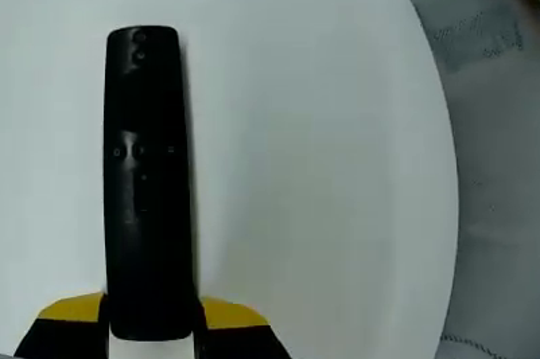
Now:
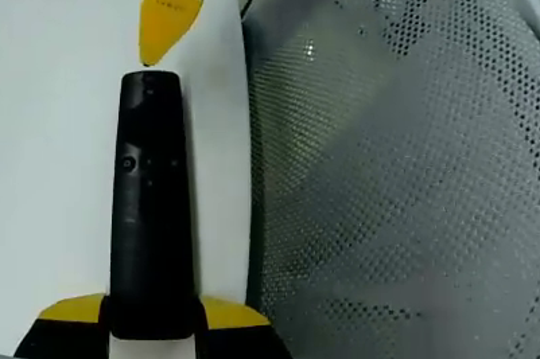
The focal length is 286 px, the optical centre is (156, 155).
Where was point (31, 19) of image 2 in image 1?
out of view
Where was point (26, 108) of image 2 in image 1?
[302, 90]
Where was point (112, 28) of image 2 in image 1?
out of view
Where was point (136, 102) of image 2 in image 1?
moved
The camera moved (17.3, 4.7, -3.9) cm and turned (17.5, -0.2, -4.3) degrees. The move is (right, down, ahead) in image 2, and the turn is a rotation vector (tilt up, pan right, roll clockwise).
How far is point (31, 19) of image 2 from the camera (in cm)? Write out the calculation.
Match in image 1: out of view, so can't triangulate
Depth ~ 24.0 cm
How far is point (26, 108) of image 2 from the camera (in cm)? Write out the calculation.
Match in image 1: (302, 90)
Lens distortion: too large to triangulate
Depth ~ 18.3 cm
